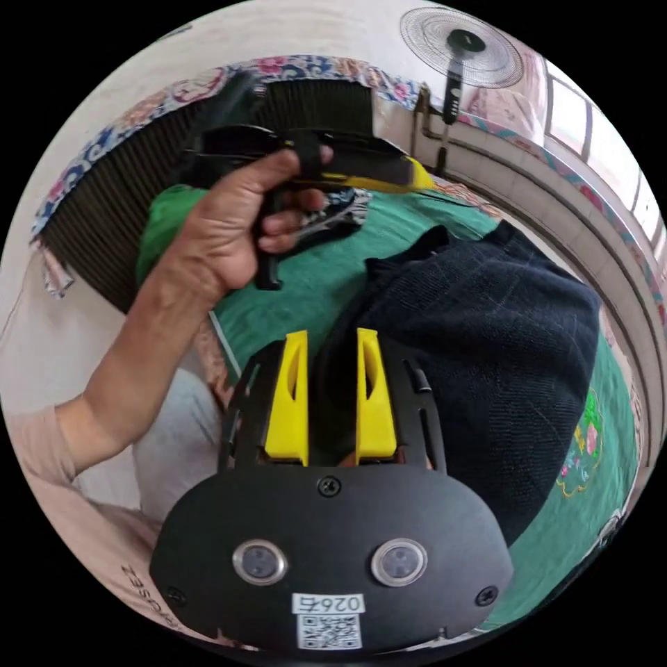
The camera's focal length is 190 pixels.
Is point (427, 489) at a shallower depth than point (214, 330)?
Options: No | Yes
Yes

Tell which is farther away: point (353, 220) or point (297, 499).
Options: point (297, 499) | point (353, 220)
point (353, 220)

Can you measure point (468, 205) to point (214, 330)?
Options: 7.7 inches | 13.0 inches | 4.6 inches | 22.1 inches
22.1 inches

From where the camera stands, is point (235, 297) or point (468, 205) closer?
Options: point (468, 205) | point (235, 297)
point (235, 297)

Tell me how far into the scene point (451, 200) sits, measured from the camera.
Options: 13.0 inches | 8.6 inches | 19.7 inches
13.0 inches

